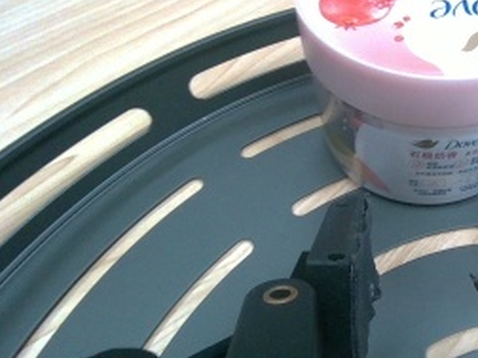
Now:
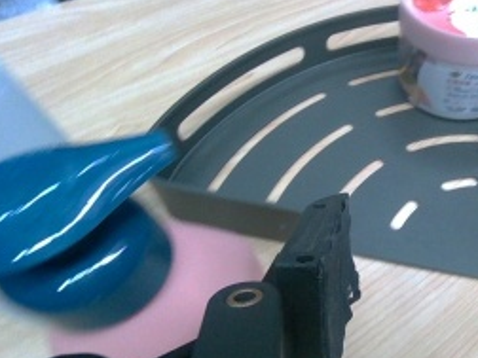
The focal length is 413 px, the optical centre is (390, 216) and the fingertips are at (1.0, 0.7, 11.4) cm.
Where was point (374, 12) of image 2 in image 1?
[263, 25]
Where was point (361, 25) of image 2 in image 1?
[246, 51]
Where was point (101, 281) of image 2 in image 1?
out of view
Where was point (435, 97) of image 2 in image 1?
[393, 178]
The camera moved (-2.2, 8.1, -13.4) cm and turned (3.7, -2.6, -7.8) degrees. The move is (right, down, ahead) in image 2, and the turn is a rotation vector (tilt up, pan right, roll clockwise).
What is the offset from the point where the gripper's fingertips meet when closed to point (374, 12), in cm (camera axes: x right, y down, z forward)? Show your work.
Same point in image 1: (263, 25)
Lens distortion: small
Corrected for the turn = (263, 25) rotated by (-3.7, 2.6, 7.8) degrees = (311, 45)
Disparity in x = 311 - 374 = -63 px
Pixels from centre = 311 - 390 = -79 px
Depth = (focal length × move right - pixels from centre × move ahead) / disparity = (413 × (-2.2) - (-79) × (-13.4)) / (-63) = (-908.6 - 1058.6) / (-63) = -1967.2 / (-63) = 31.2 cm
Right of the camera = (x - centre x) × depth / focal length = (374 - 390) × 31.2 / 413 = -1.2 cm
Down from the camera = (y - centre y) × depth / focal length = (12 - 216) × 31.2 / 413 = -15.4 cm
From the fingertips = (right, down, depth) - fingertips = (-1.2, -15.4, 31.2) - (1.0, 0.7, 11.4) = (-2.2, -16.1, 19.8) cm
If I closed now, would that point be between the fingertips? no
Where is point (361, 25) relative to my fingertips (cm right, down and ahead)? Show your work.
Same point in image 1: (246, 51)
Lens distortion: small
Corrected for the turn = (246, 51) rotated by (-3.7, 2.6, 7.8) degrees = (291, 67)
Disparity in x = 291 - 361 = -70 px
Pixels from centre = 291 - 390 = -99 px
Depth = (focal length × move right - pixels from centre × move ahead) / disparity = (413 × (-2.2) - (-99) × (-13.4)) / (-70) = (-908.6 - 1326.6) / (-70) = -2235.2 / (-70) = 31.9 cm
Right of the camera = (x - centre x) × depth / focal length = (361 - 390) × 31.9 / 413 = -2.2 cm
Down from the camera = (y - centre y) × depth / focal length = (25 - 216) × 31.9 / 413 = -14.8 cm
From the fingertips = (right, down, depth) - fingertips = (-2.2, -14.8, 31.9) - (1.0, 0.7, 11.4) = (-3.2, -15.5, 20.5) cm
If I closed now, would that point be between the fingertips? no
